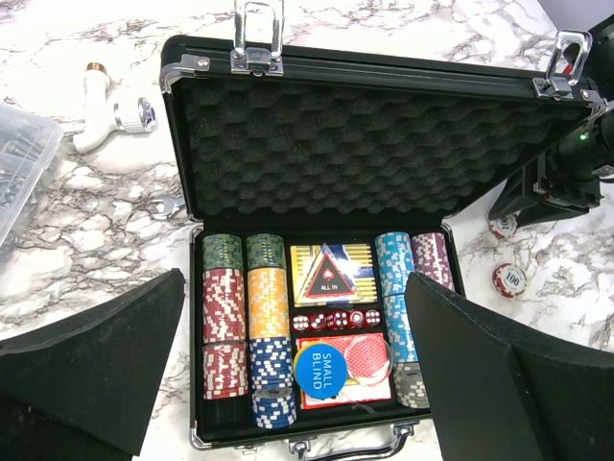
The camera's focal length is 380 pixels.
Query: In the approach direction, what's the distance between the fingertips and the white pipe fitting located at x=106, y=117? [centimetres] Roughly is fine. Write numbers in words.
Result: Twenty-eight centimetres
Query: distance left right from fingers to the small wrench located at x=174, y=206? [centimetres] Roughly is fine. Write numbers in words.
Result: Fourteen centimetres to the left
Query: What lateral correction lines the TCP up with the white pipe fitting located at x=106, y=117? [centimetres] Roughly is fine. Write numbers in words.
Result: Twenty-two centimetres to the left
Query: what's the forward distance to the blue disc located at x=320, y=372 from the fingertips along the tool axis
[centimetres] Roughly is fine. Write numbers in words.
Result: Five centimetres
